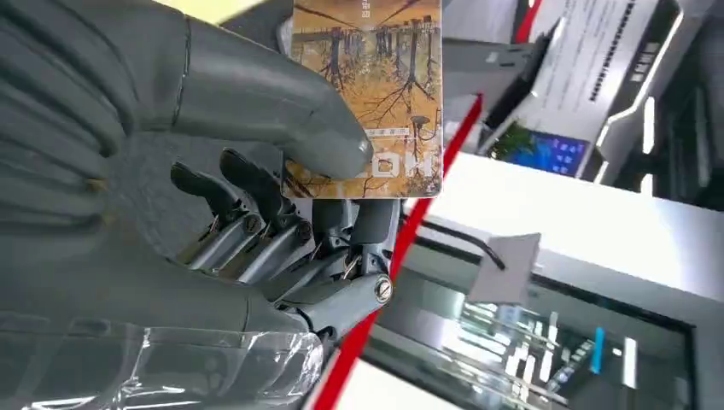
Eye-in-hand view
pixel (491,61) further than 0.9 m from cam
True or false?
True.
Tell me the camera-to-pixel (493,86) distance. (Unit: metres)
1.35 m.
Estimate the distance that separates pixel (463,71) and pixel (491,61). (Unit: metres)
0.10 m.
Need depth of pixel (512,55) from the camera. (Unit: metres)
1.31 m.
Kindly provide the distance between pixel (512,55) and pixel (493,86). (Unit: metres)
0.12 m.
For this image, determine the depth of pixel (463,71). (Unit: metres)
1.35 m.
